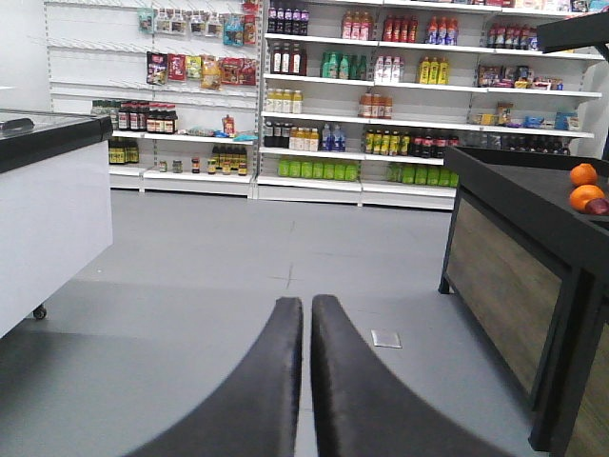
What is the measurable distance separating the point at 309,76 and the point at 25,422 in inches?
129.68

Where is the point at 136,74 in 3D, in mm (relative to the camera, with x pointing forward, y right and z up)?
(4069, -1412, 1188)

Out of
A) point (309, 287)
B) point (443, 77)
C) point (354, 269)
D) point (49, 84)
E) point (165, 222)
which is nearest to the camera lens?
point (309, 287)

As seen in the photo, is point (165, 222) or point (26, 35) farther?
point (26, 35)

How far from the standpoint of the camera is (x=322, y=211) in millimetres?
3741

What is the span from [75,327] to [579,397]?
5.753 ft

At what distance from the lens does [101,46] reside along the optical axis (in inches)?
156.87

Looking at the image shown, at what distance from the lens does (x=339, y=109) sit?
4.10 metres

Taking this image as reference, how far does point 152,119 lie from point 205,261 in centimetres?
176.4

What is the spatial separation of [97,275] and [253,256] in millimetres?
829

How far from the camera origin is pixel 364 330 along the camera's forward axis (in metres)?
2.02

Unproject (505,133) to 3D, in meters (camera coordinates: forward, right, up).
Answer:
(3.975, 1.718, 0.667)

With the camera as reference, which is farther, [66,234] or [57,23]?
[57,23]

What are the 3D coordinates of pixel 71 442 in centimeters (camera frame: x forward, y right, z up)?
(133.8, -64.5, -64.6)

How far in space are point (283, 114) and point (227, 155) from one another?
23.78 inches

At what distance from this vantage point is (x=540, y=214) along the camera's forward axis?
4.305 ft

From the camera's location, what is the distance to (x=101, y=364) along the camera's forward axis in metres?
1.69

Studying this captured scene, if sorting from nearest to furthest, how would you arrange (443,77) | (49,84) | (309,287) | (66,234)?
1. (66,234)
2. (309,287)
3. (443,77)
4. (49,84)

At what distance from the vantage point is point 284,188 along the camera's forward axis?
12.886ft

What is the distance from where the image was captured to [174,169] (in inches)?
157.33

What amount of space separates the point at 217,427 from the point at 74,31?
181.12 inches

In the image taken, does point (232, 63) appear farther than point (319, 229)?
Yes

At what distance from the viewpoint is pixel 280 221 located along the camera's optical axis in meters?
3.43
